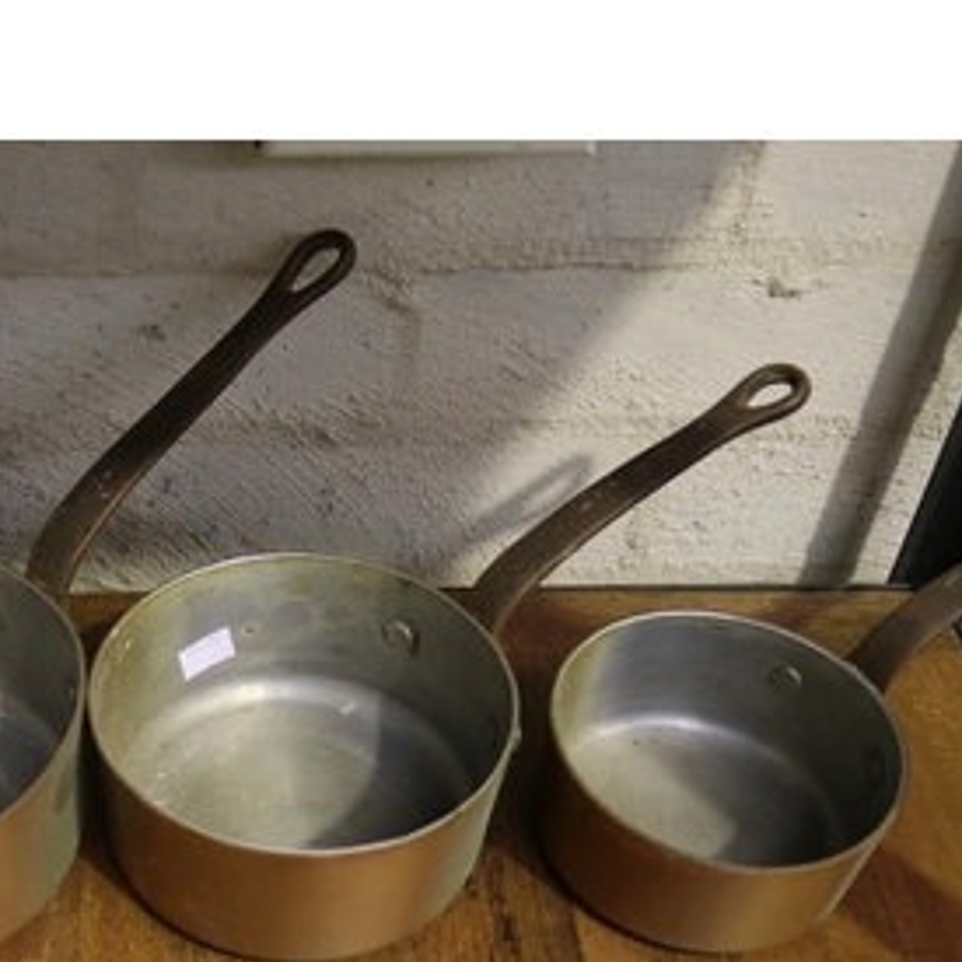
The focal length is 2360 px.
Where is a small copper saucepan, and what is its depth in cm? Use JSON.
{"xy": [334, 722], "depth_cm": 86.4}
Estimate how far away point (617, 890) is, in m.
0.78
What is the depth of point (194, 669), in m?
0.86
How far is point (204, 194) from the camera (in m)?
0.83
